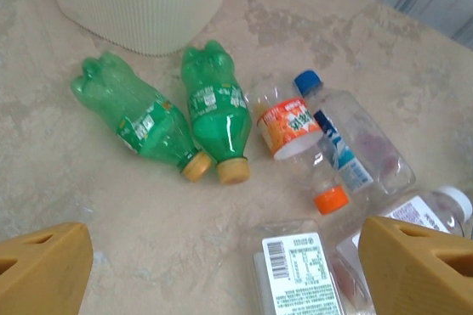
Which side should the blue cap at pixel [306, 81] be moved toward, right or left in this photo, to come in line with the gripper?

left

Tell me whether the orange label at pixel [287, 120] needs to go down or up in the image to reach the white label at pixel [303, 288].

down

which way does the white label at pixel [303, 288] need to move to get to the green bottle at pixel [218, 110]? left or right?

left

In screen terms, is the white label at pixel [303, 288] up or down from the green bottle at pixel [218, 110]?

down

Looking across the image horizontally, which side of the orange label at pixel [287, 120] are the gripper fingers on?

left

Considering only the vertical axis of the image, is the blue cap at pixel [306, 81] down or up from the white label at pixel [303, 288]?

up

Is the blue cap at pixel [306, 81] a place that the white label at pixel [303, 288] reaches by moving closer to the camera or farther from the camera?

farther

